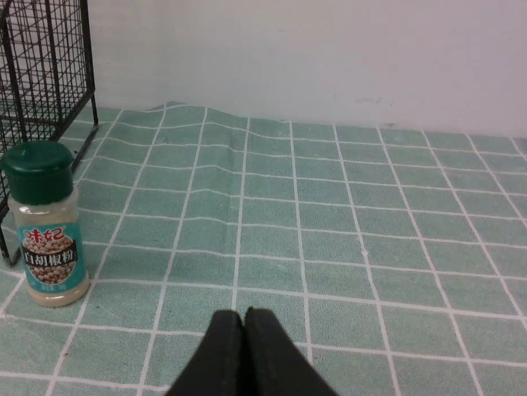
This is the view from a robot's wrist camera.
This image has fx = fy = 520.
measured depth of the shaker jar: 30.1 centimetres
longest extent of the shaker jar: 10.7 centimetres
